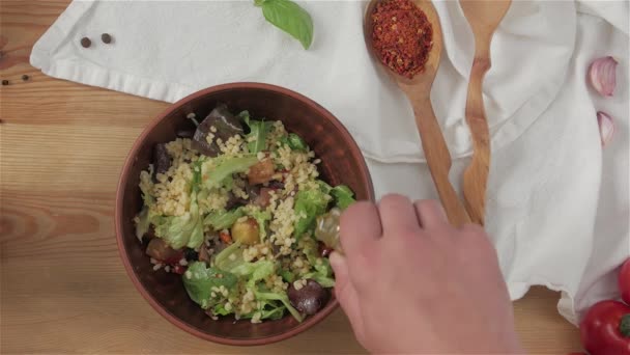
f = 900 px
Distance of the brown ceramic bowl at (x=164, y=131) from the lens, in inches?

25.0

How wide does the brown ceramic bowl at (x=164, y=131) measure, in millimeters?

181

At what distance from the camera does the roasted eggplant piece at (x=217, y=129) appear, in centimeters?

64.2

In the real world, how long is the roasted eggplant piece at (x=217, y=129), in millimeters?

36

